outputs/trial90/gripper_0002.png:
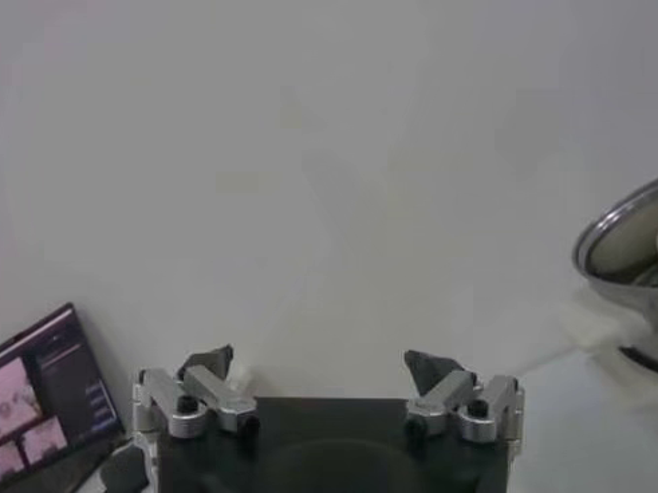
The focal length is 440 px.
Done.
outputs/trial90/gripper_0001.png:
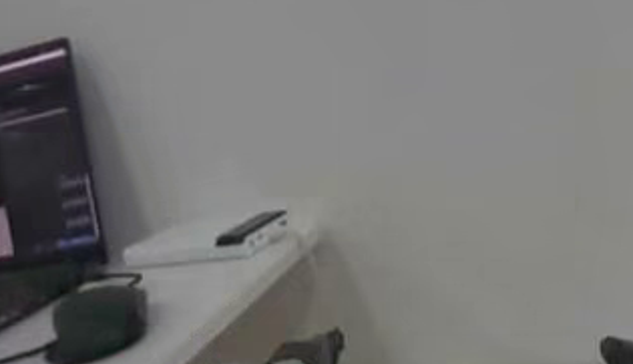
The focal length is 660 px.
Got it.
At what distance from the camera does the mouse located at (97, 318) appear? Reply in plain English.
I'd estimate 526 mm.
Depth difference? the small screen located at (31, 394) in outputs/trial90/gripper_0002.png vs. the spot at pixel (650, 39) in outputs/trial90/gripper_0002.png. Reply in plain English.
206 mm more distance.
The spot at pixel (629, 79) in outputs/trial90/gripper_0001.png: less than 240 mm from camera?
no
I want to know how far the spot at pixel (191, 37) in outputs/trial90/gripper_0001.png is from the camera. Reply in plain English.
Maybe 750 mm.
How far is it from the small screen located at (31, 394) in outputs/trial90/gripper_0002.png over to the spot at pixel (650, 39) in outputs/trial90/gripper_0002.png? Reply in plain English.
Approximately 1120 mm.
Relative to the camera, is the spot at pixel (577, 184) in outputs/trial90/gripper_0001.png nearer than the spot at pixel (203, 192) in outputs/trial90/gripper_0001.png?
yes
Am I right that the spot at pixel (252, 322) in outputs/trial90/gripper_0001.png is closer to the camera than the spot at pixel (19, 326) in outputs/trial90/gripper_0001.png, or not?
no
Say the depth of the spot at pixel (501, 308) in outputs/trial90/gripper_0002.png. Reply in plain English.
The depth is 672 mm.
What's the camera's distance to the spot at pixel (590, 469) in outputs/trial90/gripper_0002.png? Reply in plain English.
Somewhere near 472 mm.
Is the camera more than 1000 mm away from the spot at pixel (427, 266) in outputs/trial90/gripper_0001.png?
no
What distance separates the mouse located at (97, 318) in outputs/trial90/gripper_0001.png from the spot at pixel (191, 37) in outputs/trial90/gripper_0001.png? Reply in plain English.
I get 341 mm.
